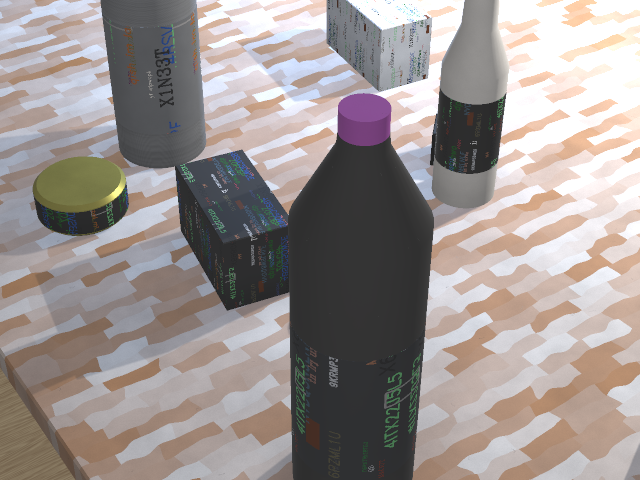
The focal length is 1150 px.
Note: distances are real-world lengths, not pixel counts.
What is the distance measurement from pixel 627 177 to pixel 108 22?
518 mm

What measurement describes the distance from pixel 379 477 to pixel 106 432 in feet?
0.72

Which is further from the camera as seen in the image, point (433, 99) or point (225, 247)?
point (433, 99)

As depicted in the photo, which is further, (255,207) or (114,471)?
(255,207)

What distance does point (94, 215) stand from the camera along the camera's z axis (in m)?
1.03

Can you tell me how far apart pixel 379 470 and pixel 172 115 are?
1.510 feet

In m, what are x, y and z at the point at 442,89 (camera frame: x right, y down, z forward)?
(0.109, -0.134, 1.025)

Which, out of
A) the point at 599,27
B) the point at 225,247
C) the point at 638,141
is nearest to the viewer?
the point at 225,247

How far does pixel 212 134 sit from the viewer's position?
1178 mm

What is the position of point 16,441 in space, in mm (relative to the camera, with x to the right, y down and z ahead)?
(-539, 358, 2038)

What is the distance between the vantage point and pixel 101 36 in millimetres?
1336

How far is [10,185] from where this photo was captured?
3.636 ft

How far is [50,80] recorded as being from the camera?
126.0 centimetres

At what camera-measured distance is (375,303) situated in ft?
2.22

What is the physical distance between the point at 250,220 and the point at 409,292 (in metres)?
0.29

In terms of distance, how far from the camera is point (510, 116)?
1207 mm

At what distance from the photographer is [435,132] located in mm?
1114
